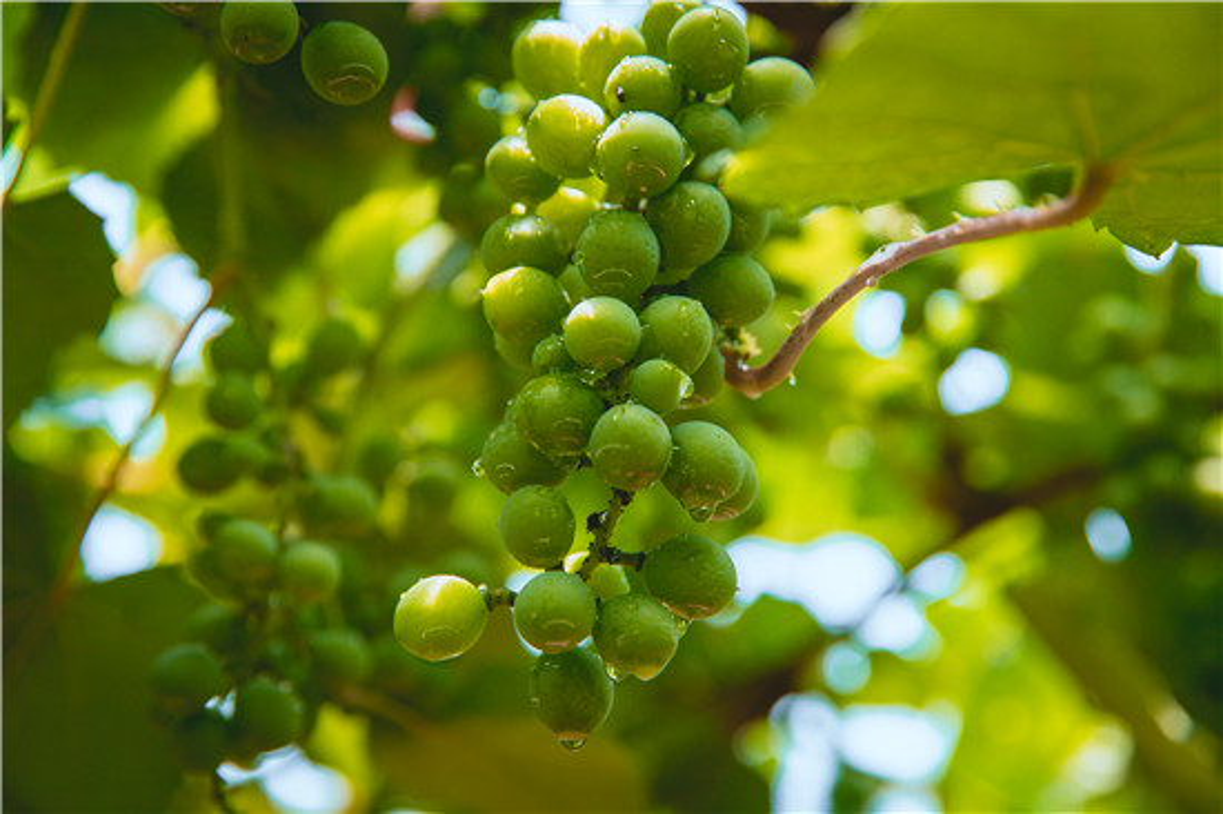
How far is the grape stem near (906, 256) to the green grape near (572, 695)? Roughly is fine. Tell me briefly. Looks like 9 centimetres.
